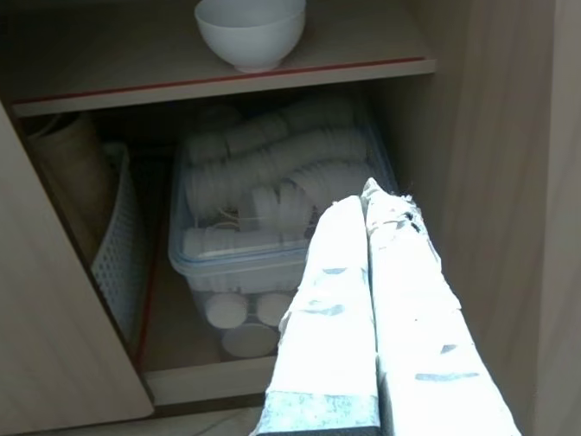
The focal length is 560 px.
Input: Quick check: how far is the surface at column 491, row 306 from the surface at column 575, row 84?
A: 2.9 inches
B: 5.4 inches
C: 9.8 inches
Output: C
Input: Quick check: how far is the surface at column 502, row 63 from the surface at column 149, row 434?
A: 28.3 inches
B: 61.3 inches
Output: A
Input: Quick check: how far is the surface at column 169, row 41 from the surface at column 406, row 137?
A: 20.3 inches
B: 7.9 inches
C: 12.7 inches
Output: C
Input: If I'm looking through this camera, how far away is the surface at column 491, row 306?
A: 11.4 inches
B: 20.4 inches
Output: B
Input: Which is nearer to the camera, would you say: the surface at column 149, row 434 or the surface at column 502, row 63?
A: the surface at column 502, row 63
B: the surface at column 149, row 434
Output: A
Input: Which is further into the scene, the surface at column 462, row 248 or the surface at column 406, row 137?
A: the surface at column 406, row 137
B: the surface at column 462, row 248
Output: A
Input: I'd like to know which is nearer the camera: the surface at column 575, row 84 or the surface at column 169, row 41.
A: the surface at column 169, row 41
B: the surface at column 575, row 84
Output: B
